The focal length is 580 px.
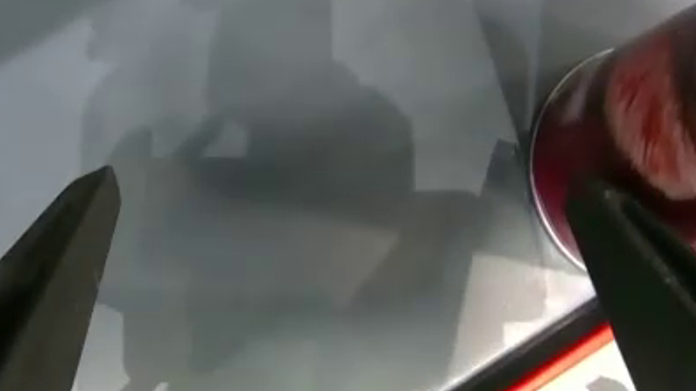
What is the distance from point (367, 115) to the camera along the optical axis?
161 millimetres

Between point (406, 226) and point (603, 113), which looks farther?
point (406, 226)

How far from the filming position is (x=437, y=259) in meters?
0.158

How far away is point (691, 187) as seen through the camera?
108mm

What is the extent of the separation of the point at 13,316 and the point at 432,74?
0.122m

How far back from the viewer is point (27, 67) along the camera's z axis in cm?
15.4

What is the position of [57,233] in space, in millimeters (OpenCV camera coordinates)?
(-51, 7, 97)

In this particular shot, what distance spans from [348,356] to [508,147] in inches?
2.84

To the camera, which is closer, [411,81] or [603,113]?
[603,113]

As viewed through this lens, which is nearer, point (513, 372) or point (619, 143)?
point (619, 143)

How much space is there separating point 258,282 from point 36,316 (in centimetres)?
7.4

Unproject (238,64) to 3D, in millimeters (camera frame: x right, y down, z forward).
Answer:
(-30, -36, 160)

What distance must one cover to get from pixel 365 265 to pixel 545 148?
5.6 cm

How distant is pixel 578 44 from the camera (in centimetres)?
16.9

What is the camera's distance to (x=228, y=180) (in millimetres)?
156

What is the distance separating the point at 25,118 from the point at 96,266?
0.227 feet

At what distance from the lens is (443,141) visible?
16.2cm

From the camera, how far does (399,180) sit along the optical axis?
0.525 ft

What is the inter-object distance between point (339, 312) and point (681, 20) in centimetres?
10.0

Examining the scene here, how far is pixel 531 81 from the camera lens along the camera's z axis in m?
0.166

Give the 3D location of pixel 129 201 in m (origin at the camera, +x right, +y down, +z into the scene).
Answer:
(-0.059, 0.002, 0.153)
